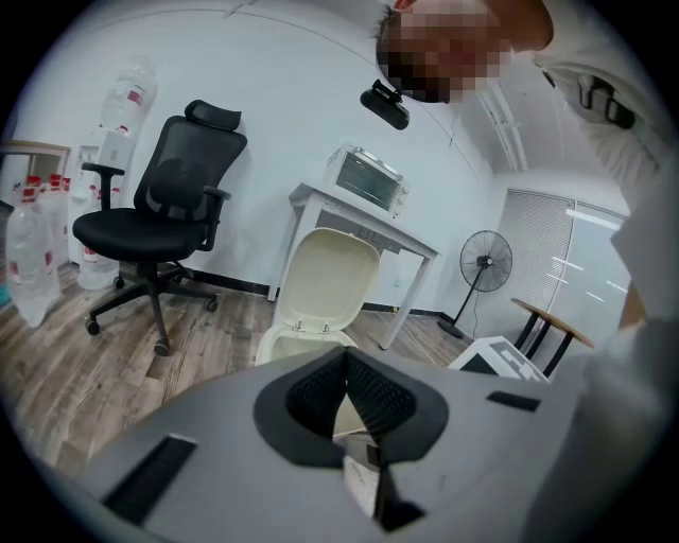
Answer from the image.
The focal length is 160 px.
the depth at the fan near <485, 260> (feet)? Use a full sentence. The fan near <485, 260> appears at a camera distance of 5.2 ft.
please estimate depth for the oven near <365, 181>
(in feet) Use a full sentence. The oven near <365, 181> is at a depth of 2.2 ft.
Is pixel <471, 210> at a shallower depth than pixel <255, 301>? no
